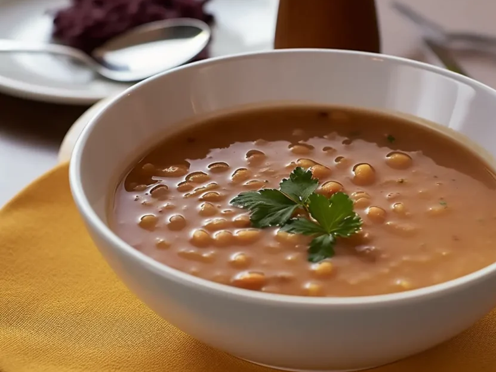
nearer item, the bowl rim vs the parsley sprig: the bowl rim
